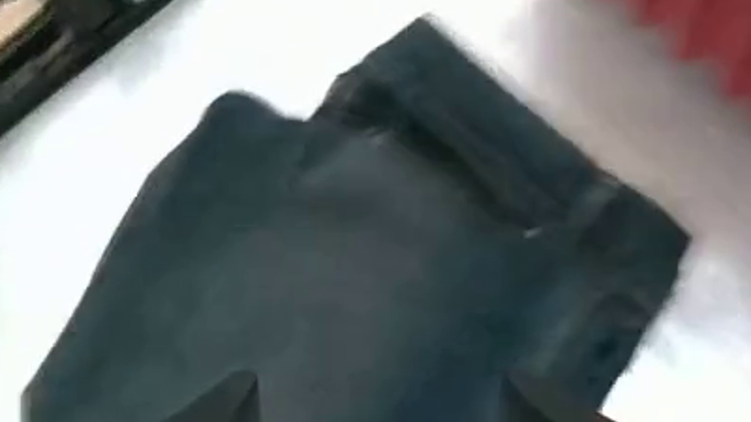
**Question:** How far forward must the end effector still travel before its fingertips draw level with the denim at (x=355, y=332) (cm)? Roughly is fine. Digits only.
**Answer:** 23

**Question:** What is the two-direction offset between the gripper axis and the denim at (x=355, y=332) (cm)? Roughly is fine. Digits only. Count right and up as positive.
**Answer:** (1, -9)

